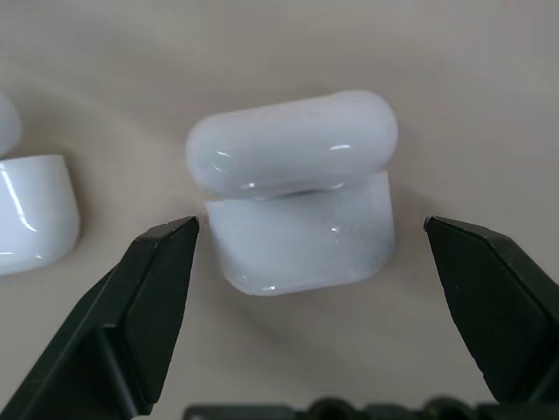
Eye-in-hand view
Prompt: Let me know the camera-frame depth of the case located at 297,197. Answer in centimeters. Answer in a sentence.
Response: The case located at 297,197 lies at roughly 8.9 cm from the camera.

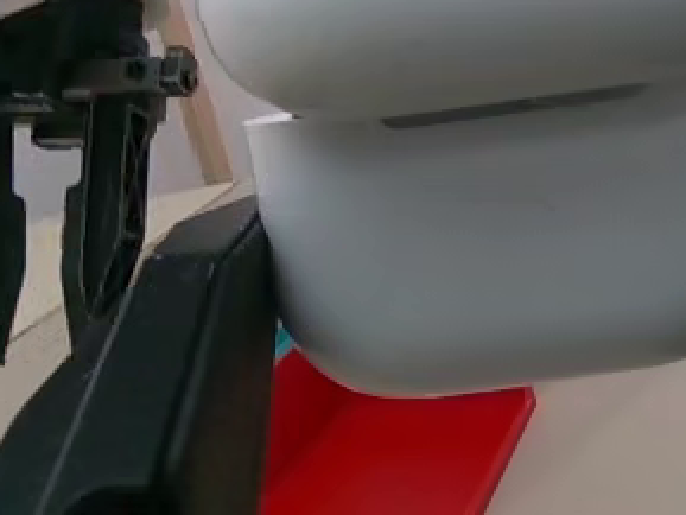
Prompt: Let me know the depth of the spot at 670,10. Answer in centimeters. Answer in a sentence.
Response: The spot at 670,10 lies at roughly 7.0 cm from the camera.

